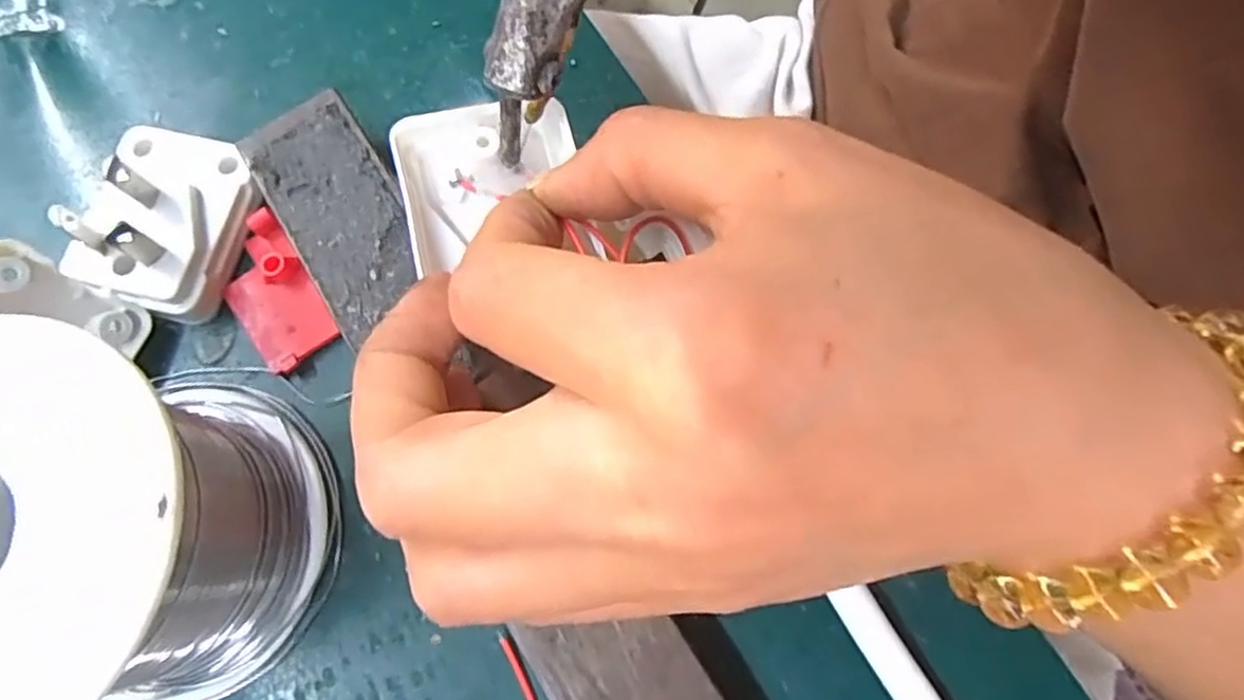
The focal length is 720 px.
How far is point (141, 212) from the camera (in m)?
0.175
